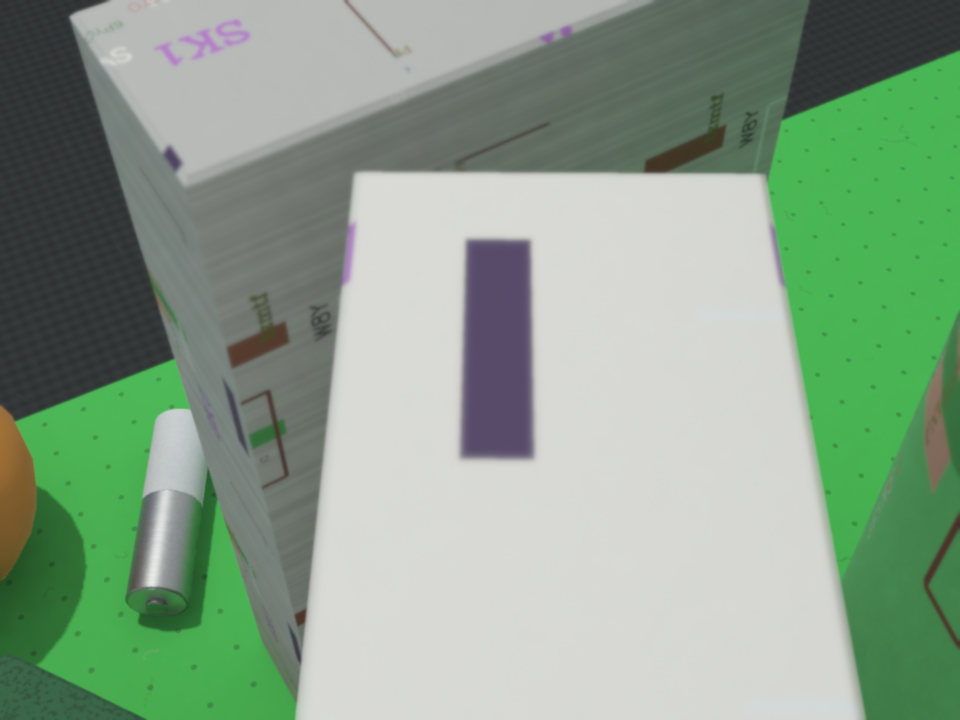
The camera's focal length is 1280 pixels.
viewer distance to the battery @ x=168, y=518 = 297 mm.
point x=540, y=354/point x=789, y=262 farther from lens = Point x=789, y=262.
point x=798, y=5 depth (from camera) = 176 mm.
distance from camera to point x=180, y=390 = 338 mm.
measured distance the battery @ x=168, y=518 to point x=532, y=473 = 210 mm.
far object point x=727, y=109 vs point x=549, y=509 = Point x=727, y=109.
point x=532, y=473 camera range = 103 mm.
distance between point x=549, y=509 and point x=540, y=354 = 16 mm.
